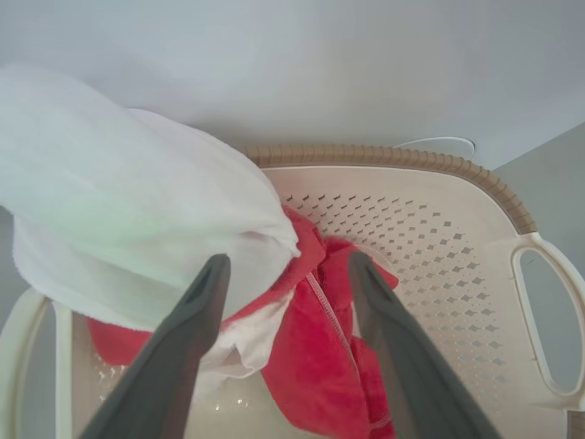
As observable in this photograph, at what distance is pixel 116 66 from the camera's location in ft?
0.422

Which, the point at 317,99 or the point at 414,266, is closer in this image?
the point at 317,99

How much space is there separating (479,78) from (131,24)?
0.180 m

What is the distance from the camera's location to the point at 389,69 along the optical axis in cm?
15.7

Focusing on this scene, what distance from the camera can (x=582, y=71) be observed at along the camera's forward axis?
0.583 feet

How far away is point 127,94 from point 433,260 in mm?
240

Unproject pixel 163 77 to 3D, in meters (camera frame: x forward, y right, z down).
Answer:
(0.139, -0.060, -0.066)

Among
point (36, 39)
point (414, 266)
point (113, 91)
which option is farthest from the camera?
point (414, 266)

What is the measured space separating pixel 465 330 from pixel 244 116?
222 mm

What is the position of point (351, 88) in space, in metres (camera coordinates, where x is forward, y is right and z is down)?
(0.167, 0.032, -0.071)

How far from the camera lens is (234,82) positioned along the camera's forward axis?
0.149 metres

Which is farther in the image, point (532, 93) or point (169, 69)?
point (532, 93)

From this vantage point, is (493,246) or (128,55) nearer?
(128,55)

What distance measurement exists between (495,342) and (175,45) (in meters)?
0.262

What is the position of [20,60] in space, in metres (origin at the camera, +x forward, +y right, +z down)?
(0.118, -0.111, -0.066)

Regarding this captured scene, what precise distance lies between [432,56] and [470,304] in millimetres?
175

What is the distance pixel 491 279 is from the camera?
0.207 m

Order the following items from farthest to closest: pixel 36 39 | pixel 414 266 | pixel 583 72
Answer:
pixel 414 266, pixel 583 72, pixel 36 39

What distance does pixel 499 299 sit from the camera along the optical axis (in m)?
0.202

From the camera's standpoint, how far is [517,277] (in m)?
0.192

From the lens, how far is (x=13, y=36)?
0.107 meters

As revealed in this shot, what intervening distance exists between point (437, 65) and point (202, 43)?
0.119 metres

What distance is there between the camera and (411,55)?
0.490 feet
